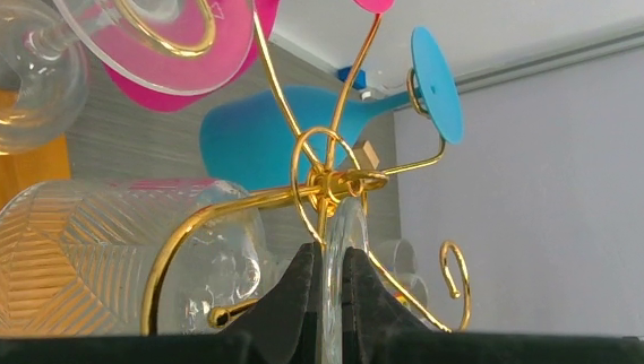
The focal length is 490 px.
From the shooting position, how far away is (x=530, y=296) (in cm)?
83.2

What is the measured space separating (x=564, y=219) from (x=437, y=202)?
0.766ft

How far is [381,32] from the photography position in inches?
30.29

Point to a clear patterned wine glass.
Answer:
(74, 262)

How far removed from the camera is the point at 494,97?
92.2cm

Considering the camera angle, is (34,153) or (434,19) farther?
(434,19)

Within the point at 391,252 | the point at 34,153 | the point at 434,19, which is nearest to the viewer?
the point at 34,153

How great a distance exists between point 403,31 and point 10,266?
706mm

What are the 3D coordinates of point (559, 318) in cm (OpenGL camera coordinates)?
(39.9, -22.9, -80.0)

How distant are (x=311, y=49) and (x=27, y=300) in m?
0.706

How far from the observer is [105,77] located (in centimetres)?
49.6

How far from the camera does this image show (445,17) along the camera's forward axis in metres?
0.732

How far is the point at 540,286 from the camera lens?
32.46 inches

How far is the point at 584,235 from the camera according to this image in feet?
2.616

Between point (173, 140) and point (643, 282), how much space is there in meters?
0.722

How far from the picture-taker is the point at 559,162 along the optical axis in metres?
0.837

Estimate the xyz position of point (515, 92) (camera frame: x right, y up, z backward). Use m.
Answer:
(0.361, 0.168, -0.900)

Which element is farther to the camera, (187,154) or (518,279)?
(518,279)
